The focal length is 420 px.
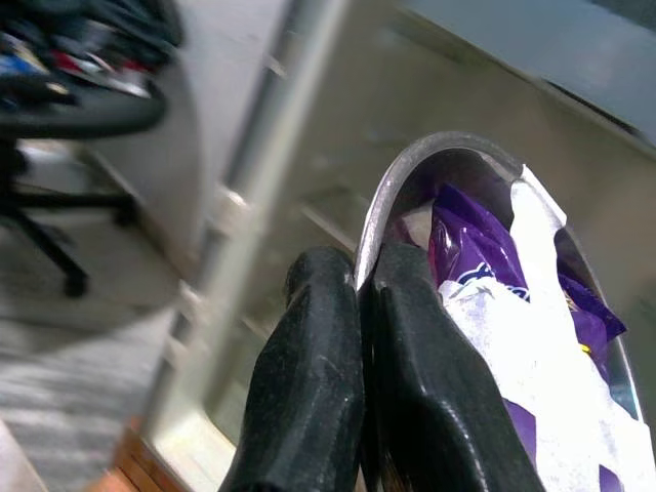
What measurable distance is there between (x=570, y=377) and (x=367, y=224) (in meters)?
0.07

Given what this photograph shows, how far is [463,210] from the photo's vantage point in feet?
0.43

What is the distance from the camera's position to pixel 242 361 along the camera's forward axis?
1.778ft

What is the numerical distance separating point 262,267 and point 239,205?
0.12 meters

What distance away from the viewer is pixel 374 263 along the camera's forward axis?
90mm

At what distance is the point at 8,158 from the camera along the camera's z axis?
2.991 ft

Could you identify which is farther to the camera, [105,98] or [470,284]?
[105,98]

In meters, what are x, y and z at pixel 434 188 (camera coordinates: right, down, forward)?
(0.036, -0.018, 0.141)

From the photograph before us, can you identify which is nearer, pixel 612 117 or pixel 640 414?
pixel 640 414

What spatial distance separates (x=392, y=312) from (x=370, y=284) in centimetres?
1.6

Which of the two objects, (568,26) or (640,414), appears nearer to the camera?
(640,414)

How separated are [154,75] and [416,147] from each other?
921 millimetres

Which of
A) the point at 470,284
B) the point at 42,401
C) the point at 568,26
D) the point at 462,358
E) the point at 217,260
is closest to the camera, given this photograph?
the point at 462,358

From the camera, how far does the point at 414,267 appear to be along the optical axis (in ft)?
0.27

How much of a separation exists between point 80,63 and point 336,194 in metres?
0.64

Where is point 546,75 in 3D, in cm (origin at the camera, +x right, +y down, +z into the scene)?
(15.2, -11.6, 28.9)

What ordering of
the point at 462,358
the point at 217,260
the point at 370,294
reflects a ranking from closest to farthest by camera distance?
the point at 462,358
the point at 370,294
the point at 217,260

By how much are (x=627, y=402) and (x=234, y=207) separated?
0.30 meters

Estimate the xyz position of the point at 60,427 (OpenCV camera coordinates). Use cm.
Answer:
(-48.9, 34.1, 75.6)

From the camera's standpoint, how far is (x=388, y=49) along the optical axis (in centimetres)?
37.6

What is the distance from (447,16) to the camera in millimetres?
318

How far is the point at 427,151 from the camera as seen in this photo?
0.410 feet

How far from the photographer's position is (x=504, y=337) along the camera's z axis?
10.6 centimetres
